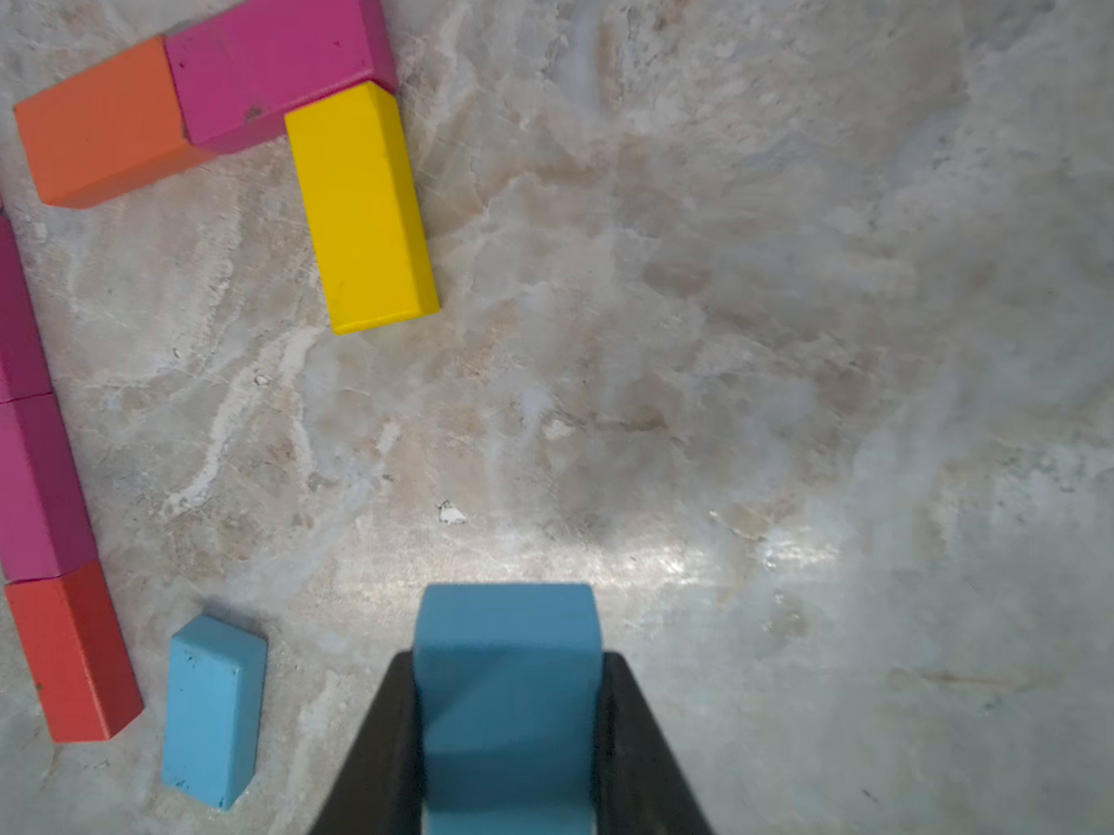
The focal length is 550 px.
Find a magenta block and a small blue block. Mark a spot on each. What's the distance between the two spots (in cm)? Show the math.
Magenta block: pixel (296, 44), depth ≈ 14.9 cm
Small blue block: pixel (215, 654), depth ≈ 18.6 cm
Offset in the image plane ≈ 17.8 cm
Depth offset = 18.6 - 14.9 = 3.7 cm
Distance = sqrt(offset in the image plane^2 + depth offset^2) = sqrt(17.8^2 + 3.7^2) = 18.2 cm
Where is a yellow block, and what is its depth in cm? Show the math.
Position in the image: (345, 133)
Edge pixels: (308, 218), (415, 194)
Size in pixels = sqrt((415 - 308)^2 + (218 - 194)^2) = 110 px
True size ≈ 3.1 cm
Distance from the camera = focal length * true size / size in pixels = 550 * 3.1 / 110 = 15.5 cm
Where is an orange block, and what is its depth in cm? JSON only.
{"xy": [101, 129], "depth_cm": 16.6}
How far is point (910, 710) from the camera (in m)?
0.15
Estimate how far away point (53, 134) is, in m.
0.17
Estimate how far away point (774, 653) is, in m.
0.16
